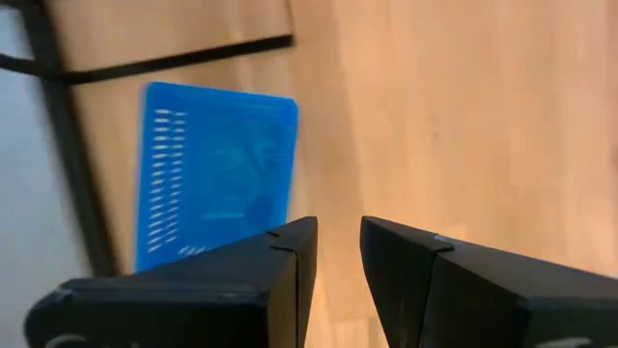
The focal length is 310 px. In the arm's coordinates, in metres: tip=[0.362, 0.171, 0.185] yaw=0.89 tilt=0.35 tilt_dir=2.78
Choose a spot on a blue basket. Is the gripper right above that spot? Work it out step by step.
Blue basket: pixel (219, 140)
Spot straight below the gripper: (345, 192)
Offset right in the image ≈ -0.116 m
Offset up in the image ≈ 0.050 m
Image right, in the arm's axes = (cos(yaw), sin(yaw)) = (cos(0.89), sin(0.89)) = (0.629, 0.777)
Image up, in the arm's axes = (-sin(yaw), cos(yaw)) = (-0.777, 0.629)
Move = offset right · image right + offset up · image up = -0.116 · (0.629, 0.777) + 0.050 · (-0.777, 0.629) = (-0.112, -0.059) m
Target = tip + move = (0.362, 0.171) + (-0.112, -0.059) = (0.250, 0.112) m
Length of the move = √((-0.112)² + (-0.059)²) = 0.127 m
Lined up (within 0.02 m)? 0.127 ≥ 0.02, so no
